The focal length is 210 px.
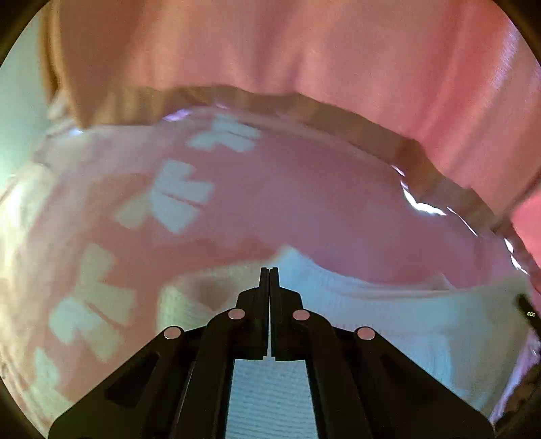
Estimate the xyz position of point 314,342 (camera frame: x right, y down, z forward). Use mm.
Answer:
(15, 41, 61)

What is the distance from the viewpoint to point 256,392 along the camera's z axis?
125 millimetres

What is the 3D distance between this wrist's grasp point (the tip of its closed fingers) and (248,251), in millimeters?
68

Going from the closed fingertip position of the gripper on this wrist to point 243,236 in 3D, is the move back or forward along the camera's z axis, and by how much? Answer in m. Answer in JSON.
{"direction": "forward", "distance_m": 0.073}

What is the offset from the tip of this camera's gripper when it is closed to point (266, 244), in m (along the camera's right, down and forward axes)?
(-0.004, -0.013, 0.072)

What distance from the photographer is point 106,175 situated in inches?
8.21

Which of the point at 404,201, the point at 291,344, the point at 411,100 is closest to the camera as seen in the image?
the point at 291,344

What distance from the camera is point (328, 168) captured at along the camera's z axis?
0.934 ft

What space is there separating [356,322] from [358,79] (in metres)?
0.290

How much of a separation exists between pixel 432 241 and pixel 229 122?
0.372 meters

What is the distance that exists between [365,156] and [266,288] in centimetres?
30.5

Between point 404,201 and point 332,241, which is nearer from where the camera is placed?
point 332,241

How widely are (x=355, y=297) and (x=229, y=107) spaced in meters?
0.316

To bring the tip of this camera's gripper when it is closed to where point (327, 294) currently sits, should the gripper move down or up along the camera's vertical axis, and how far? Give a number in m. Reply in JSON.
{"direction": "down", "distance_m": 0.033}

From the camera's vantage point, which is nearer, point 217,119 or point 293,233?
point 293,233

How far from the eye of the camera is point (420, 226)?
26.3cm

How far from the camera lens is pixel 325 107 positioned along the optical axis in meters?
0.271

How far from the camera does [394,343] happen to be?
0.159 meters

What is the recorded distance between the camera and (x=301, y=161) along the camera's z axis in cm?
28.1

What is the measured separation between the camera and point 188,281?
0.544ft

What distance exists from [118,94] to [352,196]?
396 mm

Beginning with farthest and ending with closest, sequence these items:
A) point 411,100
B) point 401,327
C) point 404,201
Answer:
1. point 404,201
2. point 411,100
3. point 401,327

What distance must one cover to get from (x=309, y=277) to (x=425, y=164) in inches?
10.56

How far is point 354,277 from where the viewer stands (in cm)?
19.8

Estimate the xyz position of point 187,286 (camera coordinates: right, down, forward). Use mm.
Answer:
(-71, 56, 162)

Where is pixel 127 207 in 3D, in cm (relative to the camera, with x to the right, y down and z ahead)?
(-15.9, -1.6, 19.3)

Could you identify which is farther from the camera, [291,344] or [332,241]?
[332,241]
